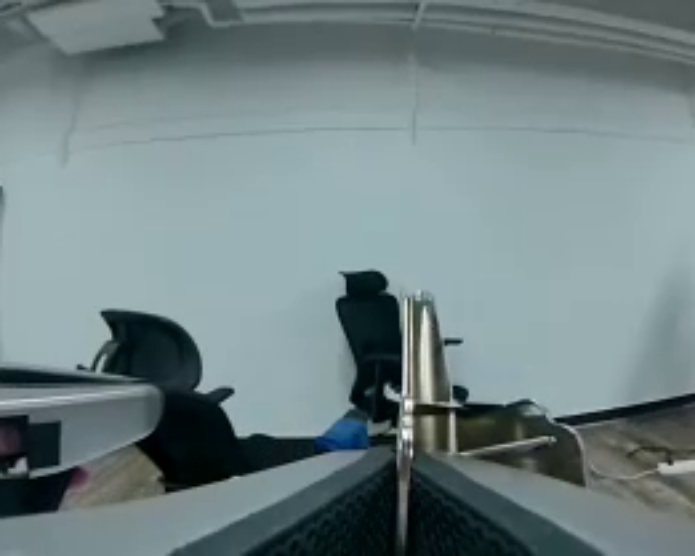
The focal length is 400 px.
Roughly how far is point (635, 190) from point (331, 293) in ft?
7.81

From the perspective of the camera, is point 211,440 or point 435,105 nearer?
point 211,440

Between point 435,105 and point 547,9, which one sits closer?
point 547,9

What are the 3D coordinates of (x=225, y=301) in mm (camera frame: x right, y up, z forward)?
(-776, -155, 2533)

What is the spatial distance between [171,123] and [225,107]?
38.5 cm

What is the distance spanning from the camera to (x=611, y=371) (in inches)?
99.02

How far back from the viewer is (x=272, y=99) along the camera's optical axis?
2.56m

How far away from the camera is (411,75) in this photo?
2.56 meters

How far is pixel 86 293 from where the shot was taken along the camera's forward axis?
2541mm

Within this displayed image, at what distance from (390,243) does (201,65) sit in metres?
1.83

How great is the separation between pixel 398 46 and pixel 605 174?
70.87 inches

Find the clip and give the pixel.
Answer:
(408, 368)

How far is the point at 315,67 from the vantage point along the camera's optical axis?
8.389 feet

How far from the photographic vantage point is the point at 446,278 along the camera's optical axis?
8.339 feet

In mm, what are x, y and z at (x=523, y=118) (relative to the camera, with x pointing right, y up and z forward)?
(1240, 1140, 2549)

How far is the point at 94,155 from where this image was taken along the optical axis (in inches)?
100.77

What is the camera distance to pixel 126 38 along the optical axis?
2367mm

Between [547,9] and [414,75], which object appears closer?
[547,9]
